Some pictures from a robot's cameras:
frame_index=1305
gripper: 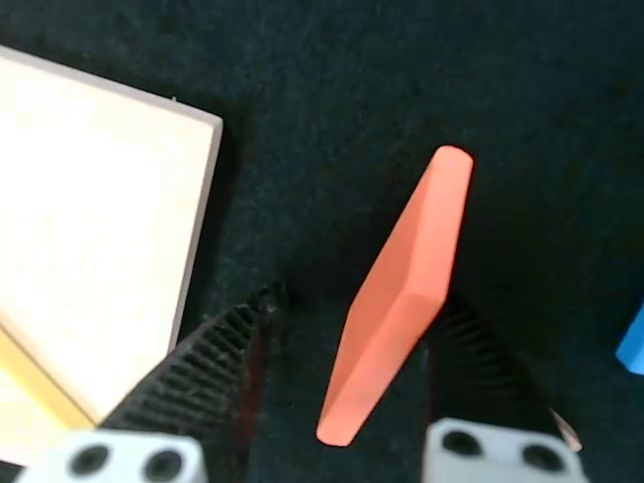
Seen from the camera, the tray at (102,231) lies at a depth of 11.2 centimeters.
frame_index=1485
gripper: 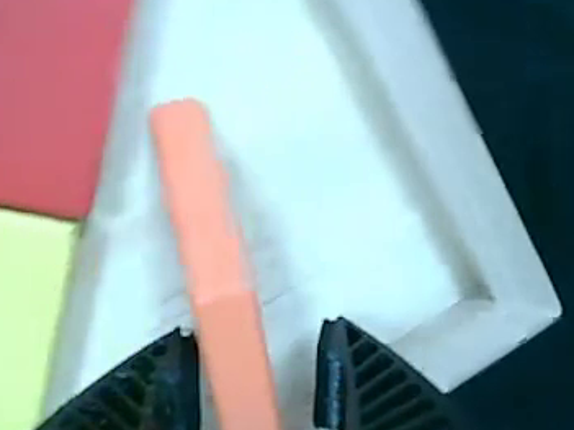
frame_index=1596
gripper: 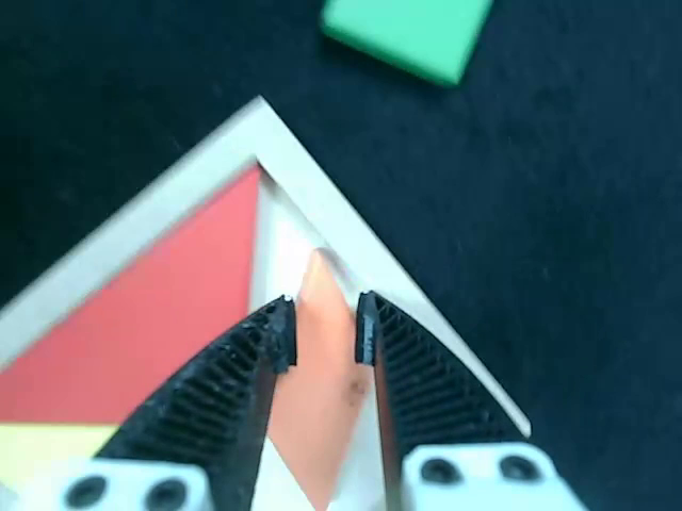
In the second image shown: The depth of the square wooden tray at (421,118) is 13.0 centimeters.
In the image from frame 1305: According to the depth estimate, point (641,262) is 11.5 centimeters from the camera.
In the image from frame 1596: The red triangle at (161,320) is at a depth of 12.3 centimeters.
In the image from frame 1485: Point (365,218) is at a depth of 13.2 centimeters.
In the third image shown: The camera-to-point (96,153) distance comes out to 11.7 centimeters.
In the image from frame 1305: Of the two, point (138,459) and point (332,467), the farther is point (332,467).
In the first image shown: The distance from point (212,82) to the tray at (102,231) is 4.6 centimeters.
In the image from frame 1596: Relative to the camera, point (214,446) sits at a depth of 8.3 centimeters.
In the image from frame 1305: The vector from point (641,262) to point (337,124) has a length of 8.4 centimeters.
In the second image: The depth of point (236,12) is 12.0 centimeters.
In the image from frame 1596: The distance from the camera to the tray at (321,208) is 12.5 centimeters.
